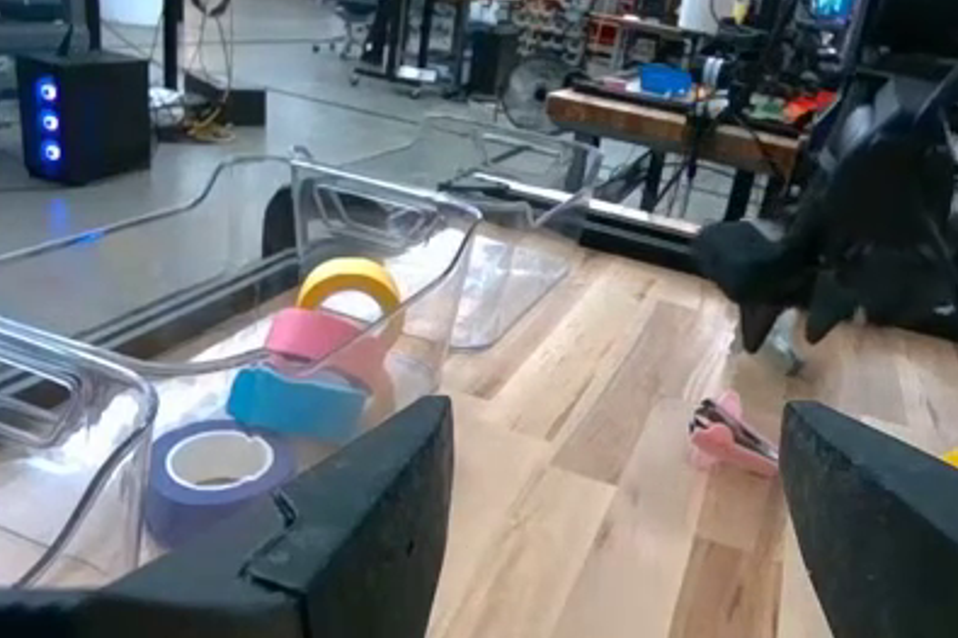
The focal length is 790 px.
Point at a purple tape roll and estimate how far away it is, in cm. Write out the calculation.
Pixel: (219, 462)
Endpoints: (146, 503), (266, 434)
Size in pixels = √((266 − 146)² + (503 − 434)²) = 138 px
Real size ≈ 5.6 cm
Depth = focal length × real size ÷ size in pixels = 790 × 5.6 ÷ 138 = 32.1 cm
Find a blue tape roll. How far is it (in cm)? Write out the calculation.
Pixel: (299, 406)
Endpoints: (232, 389), (361, 413)
Size in pixels = √((361 − 232)² + (413 − 389)²) = 131 px
Real size ≈ 6.1 cm
Depth = focal length × real size ÷ size in pixels = 790 × 6.1 ÷ 131 = 36.8 cm
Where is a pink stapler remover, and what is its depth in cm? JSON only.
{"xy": [726, 442], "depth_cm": 45.9}
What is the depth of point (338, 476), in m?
0.08
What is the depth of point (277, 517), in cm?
7.0
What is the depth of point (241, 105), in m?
4.59
